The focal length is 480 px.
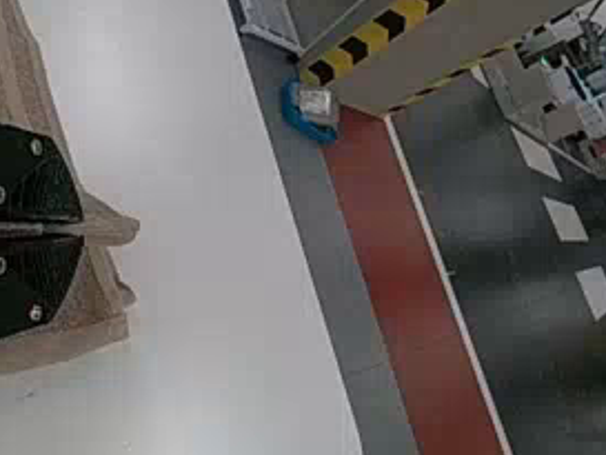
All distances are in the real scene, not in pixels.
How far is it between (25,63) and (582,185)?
34.919 ft

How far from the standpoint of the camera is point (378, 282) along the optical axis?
89.20 inches

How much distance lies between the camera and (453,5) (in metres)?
2.09

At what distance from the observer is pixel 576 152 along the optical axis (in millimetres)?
10117

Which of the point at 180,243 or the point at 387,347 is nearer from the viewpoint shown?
the point at 180,243

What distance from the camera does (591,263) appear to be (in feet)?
22.92

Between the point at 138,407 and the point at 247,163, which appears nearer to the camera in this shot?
the point at 138,407

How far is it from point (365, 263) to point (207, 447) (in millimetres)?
1963

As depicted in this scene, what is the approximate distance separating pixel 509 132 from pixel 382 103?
12.870ft

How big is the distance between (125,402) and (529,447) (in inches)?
126.71

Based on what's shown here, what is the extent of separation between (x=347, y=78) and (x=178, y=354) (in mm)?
2272

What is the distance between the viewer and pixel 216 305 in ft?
1.15

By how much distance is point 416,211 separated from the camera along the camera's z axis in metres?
2.93

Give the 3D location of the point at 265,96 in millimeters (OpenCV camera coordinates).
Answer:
(-168, -568, 2087)

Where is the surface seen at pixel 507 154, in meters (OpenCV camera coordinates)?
(2.215, -0.804, 5.577)

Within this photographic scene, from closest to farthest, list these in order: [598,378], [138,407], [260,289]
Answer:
[138,407] → [260,289] → [598,378]

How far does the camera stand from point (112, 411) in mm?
257

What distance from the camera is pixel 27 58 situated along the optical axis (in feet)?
0.95

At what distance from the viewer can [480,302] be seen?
320.8 cm

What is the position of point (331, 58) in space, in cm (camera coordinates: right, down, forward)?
(12.8, -79.0, 228.5)

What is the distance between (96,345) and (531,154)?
715.1 cm

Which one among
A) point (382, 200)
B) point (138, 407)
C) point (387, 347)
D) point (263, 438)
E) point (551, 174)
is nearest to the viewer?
point (138, 407)

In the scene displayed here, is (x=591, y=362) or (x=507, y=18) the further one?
(x=591, y=362)
